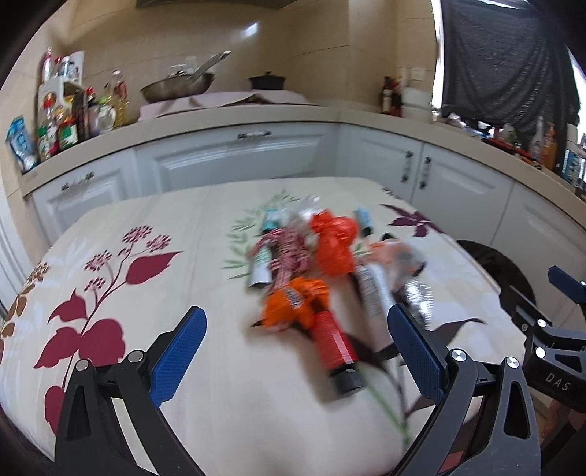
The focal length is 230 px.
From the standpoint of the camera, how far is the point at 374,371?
15.2cm

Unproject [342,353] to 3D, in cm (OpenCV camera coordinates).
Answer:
(3.3, 7.7, 14.5)

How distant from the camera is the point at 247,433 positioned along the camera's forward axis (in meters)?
0.109

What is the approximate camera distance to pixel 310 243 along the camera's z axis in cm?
27.0

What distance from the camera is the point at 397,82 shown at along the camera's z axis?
897 mm

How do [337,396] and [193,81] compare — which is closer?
[337,396]

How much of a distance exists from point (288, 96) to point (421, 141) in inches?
22.86

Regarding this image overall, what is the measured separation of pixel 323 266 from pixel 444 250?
0.690 feet

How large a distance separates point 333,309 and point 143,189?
2.159ft

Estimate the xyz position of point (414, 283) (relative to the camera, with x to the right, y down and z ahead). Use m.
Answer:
(0.129, 0.041, 0.220)

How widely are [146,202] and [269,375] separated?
0.453 m

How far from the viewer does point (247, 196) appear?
42.0cm

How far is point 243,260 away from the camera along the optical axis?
0.855 feet

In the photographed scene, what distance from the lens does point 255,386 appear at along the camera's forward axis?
0.461 ft

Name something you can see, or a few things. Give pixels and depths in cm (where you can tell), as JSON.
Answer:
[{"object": "dark cloth", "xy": [506, 62]}, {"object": "table", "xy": [226, 421], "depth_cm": 11.5}, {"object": "beige counter", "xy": [219, 118], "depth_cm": 58.1}, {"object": "black cap", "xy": [349, 380], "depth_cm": 13.0}, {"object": "red-and-white patterned packet", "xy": [282, 252], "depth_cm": 24.5}, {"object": "dark pot", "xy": [267, 80], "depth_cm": 83.6}]

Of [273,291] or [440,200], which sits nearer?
[273,291]

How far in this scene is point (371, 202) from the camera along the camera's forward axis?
41.5 cm

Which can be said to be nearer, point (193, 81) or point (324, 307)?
point (324, 307)
